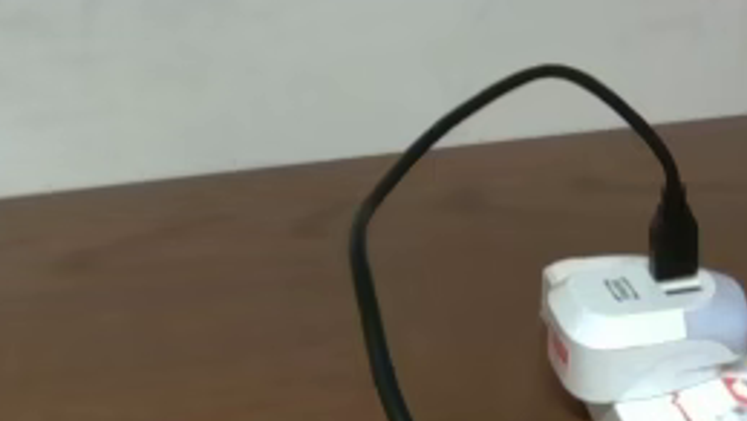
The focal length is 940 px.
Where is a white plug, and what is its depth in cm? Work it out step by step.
Position in the image: (647, 335)
Edges: (646, 260), (646, 396)
Apparent size = 396 - 260 = 136 px
Real size ~ 5.1 cm
Distance = focal length * real size / apparent size = 940 * 5.1 / 136 = 35.2 cm
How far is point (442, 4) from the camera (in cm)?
57.3
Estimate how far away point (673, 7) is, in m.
0.580
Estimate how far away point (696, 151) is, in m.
0.572
